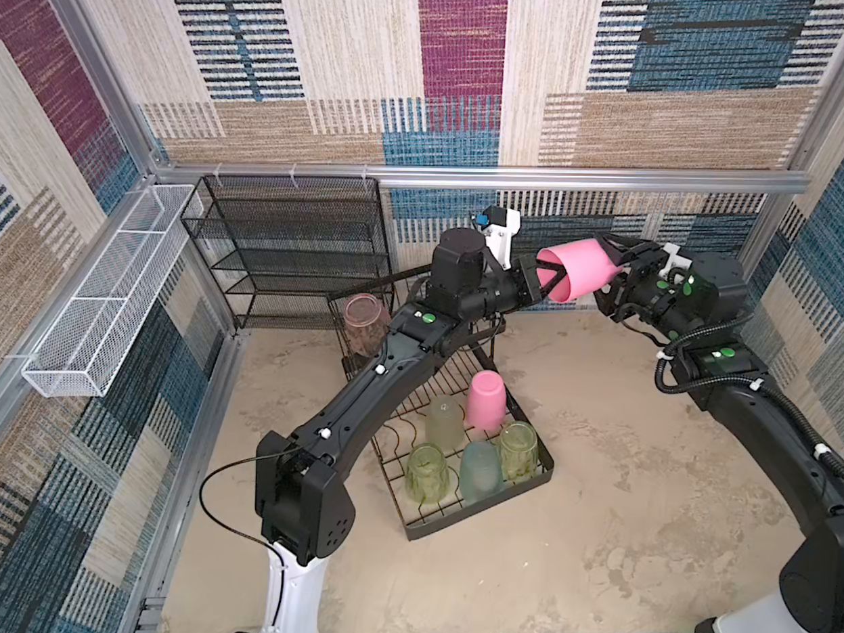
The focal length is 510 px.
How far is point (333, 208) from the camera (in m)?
1.04
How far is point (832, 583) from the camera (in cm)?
43.9
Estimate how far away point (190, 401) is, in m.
1.09
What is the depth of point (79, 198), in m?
0.78
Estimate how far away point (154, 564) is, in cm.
92.3
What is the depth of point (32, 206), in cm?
69.2
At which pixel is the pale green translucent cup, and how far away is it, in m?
(445, 413), 0.927 m
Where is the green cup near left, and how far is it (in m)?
(428, 474), 0.886 m
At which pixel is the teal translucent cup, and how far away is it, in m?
(481, 466), 0.855 m
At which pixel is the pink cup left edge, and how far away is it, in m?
(487, 388), 0.945 m
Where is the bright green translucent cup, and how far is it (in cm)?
(518, 446), 89.3 cm
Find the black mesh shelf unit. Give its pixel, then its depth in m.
(269, 245), 1.114 m
